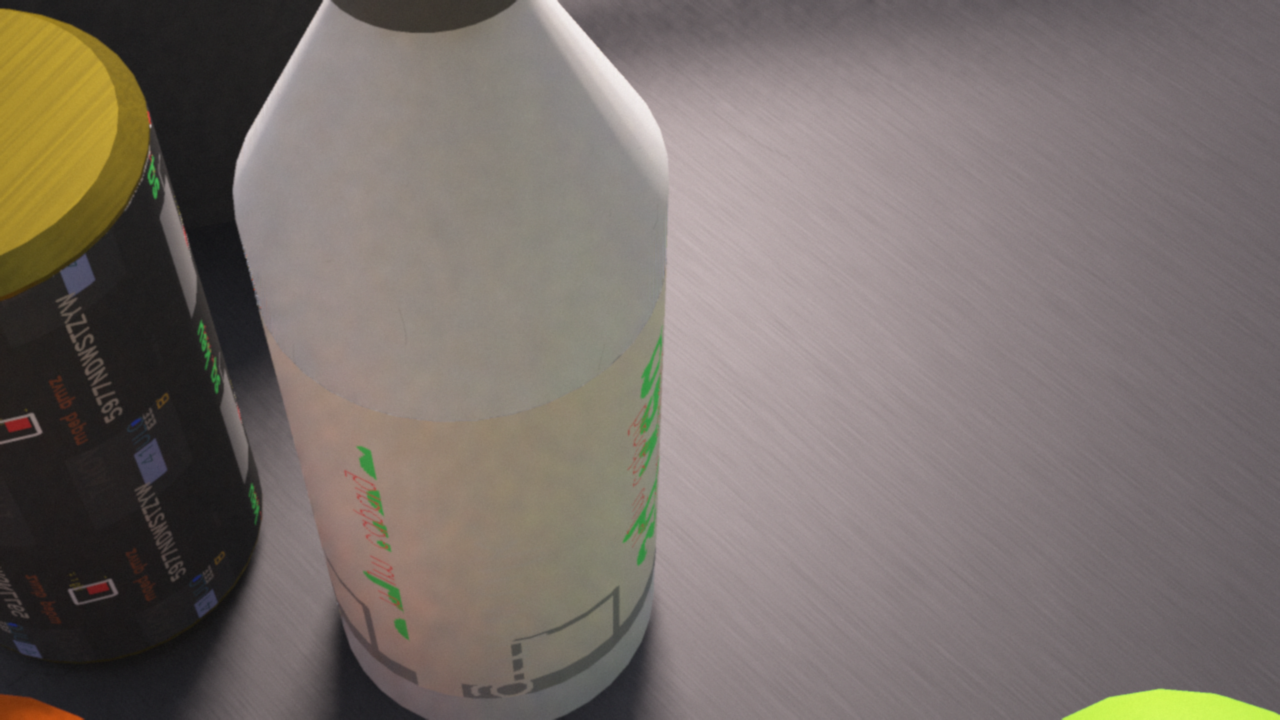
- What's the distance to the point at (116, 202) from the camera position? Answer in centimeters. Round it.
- About 28 centimetres from the camera.
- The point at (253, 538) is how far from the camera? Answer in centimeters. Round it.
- 37 centimetres or so.
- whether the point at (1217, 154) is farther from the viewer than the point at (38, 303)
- Yes
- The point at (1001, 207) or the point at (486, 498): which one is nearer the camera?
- The point at (486, 498) is the nearer one.
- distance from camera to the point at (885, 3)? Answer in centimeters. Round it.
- That's 48 centimetres.
